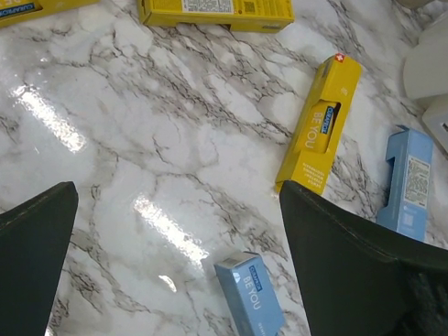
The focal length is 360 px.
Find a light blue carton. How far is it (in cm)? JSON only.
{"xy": [256, 312], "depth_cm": 30.6}
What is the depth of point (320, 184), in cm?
35.5
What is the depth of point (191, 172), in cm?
35.1
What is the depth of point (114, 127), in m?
0.335
